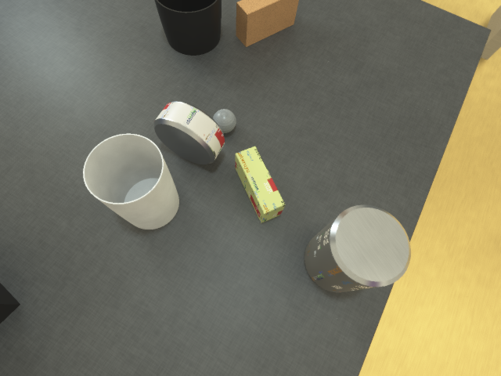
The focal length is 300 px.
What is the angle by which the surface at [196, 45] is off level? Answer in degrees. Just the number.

85

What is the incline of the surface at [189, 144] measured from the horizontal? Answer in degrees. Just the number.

90

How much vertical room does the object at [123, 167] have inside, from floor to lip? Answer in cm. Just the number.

10.3

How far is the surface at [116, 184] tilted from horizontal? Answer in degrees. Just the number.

88

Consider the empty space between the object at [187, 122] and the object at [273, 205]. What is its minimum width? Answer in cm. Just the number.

1.9

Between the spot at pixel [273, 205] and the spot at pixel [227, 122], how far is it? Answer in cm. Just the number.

13.4

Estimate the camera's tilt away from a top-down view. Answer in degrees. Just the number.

22

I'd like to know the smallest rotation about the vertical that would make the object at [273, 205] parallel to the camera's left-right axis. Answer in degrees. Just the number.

66

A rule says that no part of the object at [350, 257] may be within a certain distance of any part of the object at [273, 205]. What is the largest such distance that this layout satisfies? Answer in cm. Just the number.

4.9

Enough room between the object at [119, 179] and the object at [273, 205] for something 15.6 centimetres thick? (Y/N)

N

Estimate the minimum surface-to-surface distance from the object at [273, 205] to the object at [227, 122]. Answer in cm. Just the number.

4.8

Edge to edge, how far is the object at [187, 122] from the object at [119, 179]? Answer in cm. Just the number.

3.6

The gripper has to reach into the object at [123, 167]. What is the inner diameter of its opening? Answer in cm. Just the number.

7.2

